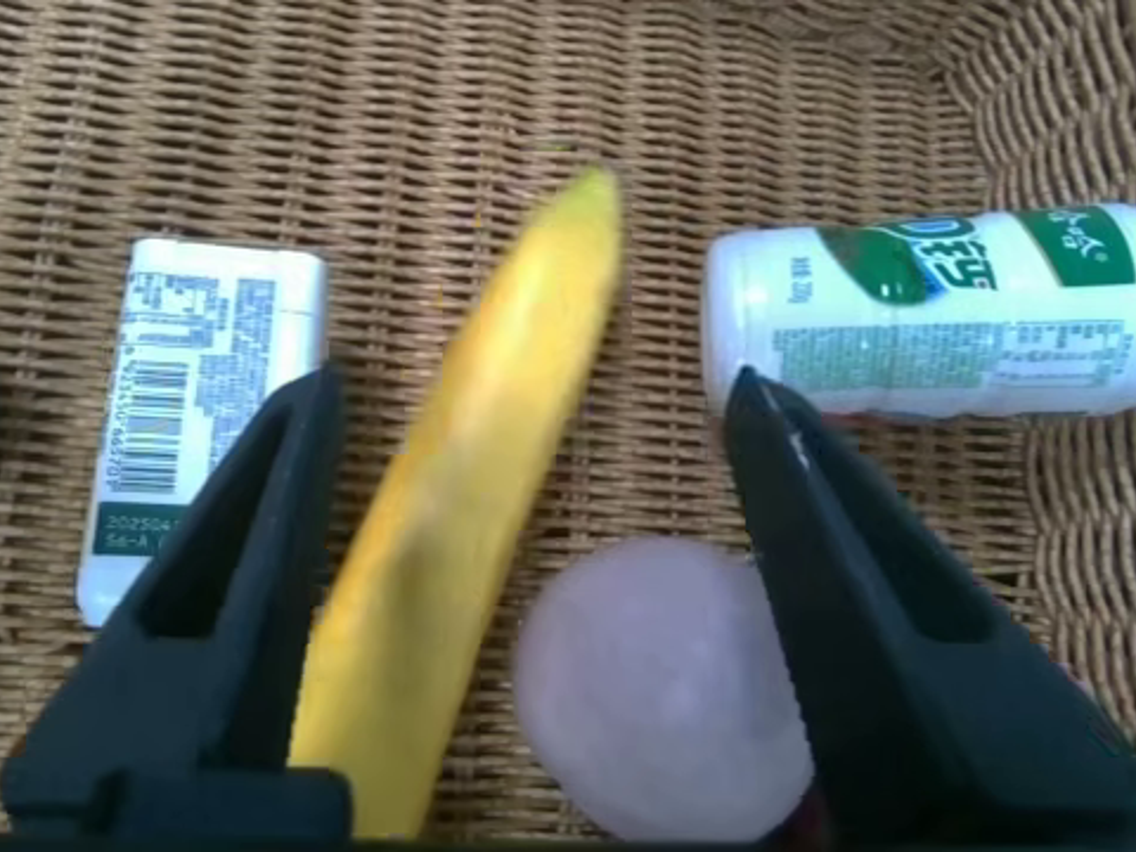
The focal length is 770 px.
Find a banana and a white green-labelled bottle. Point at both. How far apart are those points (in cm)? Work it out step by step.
Banana: at (460, 495), depth ≈ 17.4 cm
White green-labelled bottle: at (976, 308), depth ≈ 17.5 cm
Gap in the image plane ≈ 12.5 cm
Depth gap = 17.5 - 17.4 = 0.1 cm
Distance = √(gap in the image plane² + depth gap²) = √(12.5² + 0.1²) = 12.5 cm
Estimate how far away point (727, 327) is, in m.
0.191
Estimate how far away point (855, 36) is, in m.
0.268
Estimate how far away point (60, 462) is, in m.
0.189
